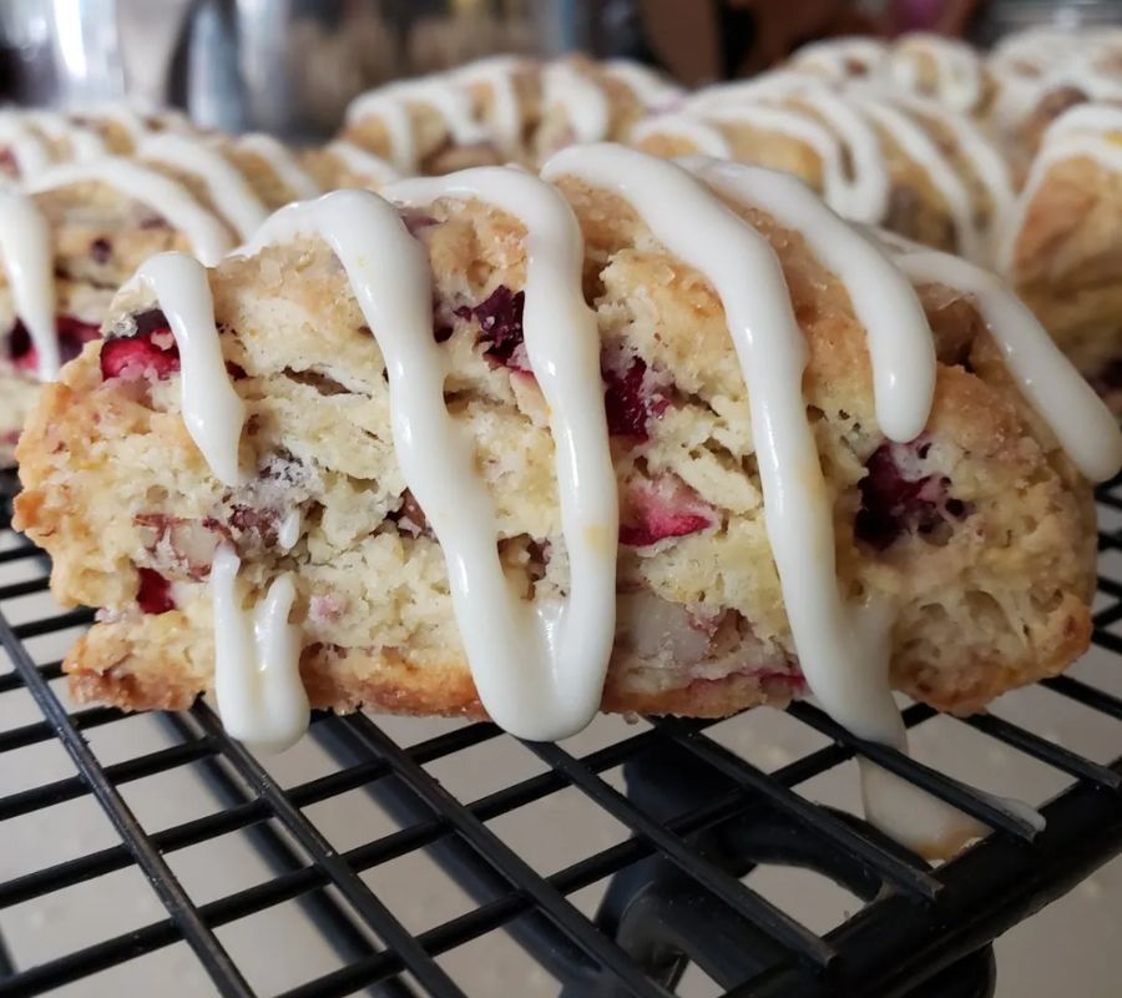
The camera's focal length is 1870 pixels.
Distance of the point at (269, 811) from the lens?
6.4 in.
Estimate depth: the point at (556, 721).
6.8 in.
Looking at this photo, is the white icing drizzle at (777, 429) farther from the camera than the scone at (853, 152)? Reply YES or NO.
NO.
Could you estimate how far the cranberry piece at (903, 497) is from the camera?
6.8 in.
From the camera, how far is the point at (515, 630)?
6.7 in.
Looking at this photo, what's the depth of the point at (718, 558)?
6.7 in.
